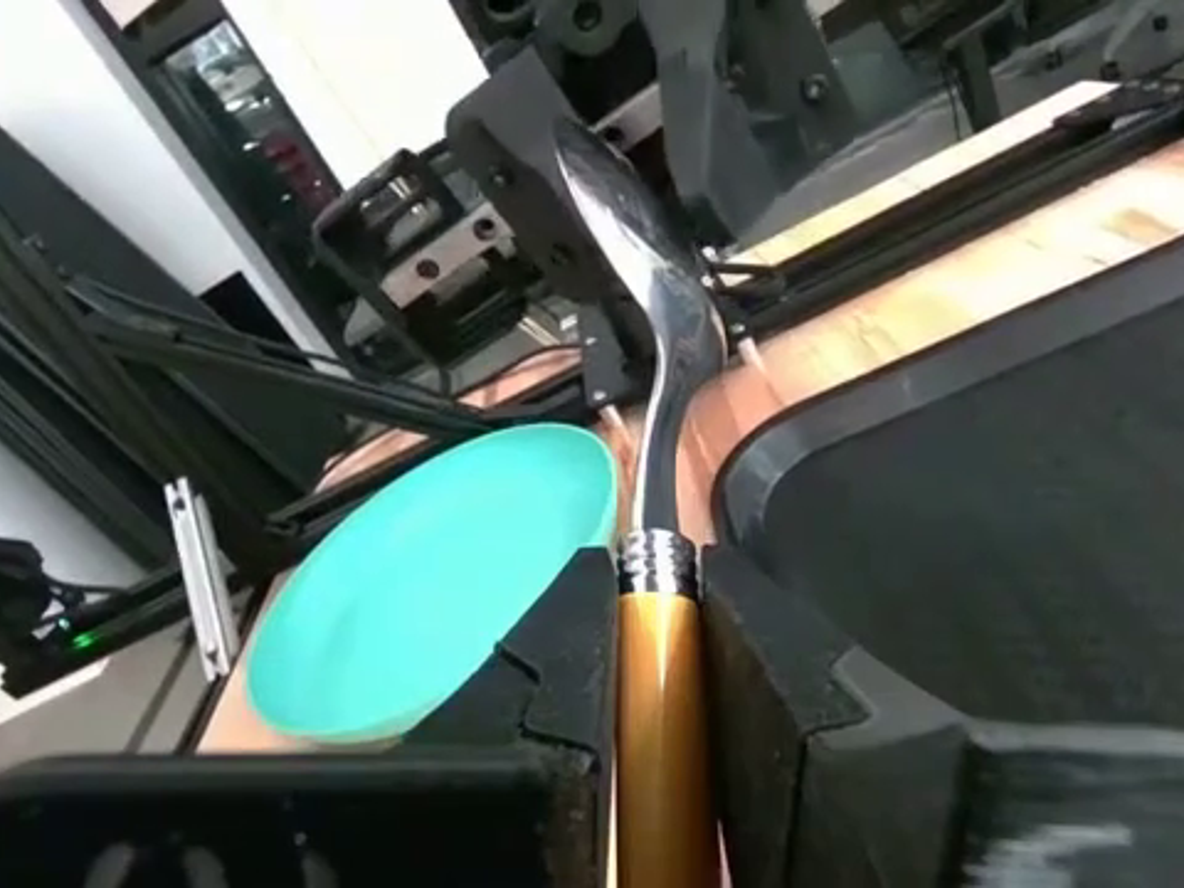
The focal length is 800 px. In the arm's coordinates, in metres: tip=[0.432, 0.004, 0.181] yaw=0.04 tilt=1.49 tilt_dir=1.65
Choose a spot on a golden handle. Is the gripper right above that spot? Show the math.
Golden handle: pixel (657, 647)
Going straight down, the gripper lands at: (650, 579)
Offset right in the picture ~ 0.001 m
Offset up in the picture ~ -0.018 m
Picture right, in the arm's axes = (cos(yaw), sin(yaw)) = (cos(0.04), sin(0.04)) = (0.999, 0.040)
Picture up, in the arm's axes = (-sin(yaw), cos(yaw)) = (-0.040, 0.999)
Move = offset right * picture right + offset up * picture up = 0.001 * (0.999, 0.040) + (-0.018) * (-0.040, 0.999) = (0.002, -0.018) m
Target = tip + move = (0.432, 0.004) + (0.002, -0.018) = (0.434, -0.014) m
Distance to move = sqrt(0.002**2 + (-0.018)**2) = 0.018 m
Lined up (within 0.02 m)? 0.018 < 0.02, so yes
